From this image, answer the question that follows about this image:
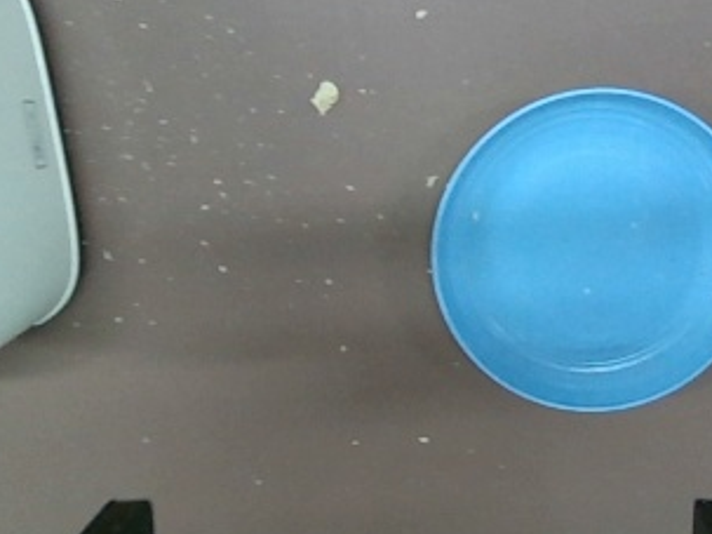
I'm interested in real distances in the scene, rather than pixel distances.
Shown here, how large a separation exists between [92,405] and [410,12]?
1.041 feet

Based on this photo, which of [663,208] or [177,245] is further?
[177,245]

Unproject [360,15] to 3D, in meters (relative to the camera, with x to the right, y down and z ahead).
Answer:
(0.003, -0.149, 0.532)

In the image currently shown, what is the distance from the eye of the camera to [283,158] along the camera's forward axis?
0.559 metres

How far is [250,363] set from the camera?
0.596m

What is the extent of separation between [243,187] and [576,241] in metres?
0.206

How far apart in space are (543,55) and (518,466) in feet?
0.869

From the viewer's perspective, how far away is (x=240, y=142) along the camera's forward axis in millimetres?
559

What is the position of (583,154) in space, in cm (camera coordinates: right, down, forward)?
(13.7, -6.8, 53.4)

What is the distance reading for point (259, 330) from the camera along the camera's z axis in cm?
58.9

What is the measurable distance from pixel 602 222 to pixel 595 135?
5.4 centimetres

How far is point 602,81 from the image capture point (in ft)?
1.730

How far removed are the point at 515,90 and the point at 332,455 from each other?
0.261 m

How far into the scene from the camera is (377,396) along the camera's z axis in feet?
1.948

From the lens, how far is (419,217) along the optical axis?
1.839 ft

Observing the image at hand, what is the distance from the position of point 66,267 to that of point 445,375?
23.6 centimetres

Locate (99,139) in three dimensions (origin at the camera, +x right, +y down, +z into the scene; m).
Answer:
(-0.152, -0.077, 0.567)

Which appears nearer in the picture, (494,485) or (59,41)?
(59,41)

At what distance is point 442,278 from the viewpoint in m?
0.548

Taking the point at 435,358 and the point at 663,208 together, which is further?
the point at 435,358

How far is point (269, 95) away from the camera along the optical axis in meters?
0.550
